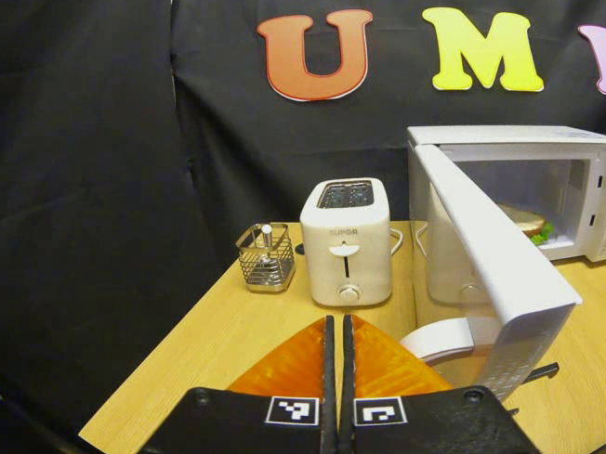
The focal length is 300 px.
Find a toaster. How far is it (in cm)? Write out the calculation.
Location: (347, 210)
Opposite edges: (304, 244), (389, 240)
Apparent span = √((389 - 304)² + (244 - 240)²) = 85 px
Real span ≈ 10.5 cm
Distance from the camera = focal length × real span / apparent span = 300 × 10.5 / 85 = 37.1 cm
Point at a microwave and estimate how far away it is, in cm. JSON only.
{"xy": [554, 175], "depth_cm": 46.0}
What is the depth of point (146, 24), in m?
0.495
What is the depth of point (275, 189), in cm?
75.8
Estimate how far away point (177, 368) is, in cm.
24.8
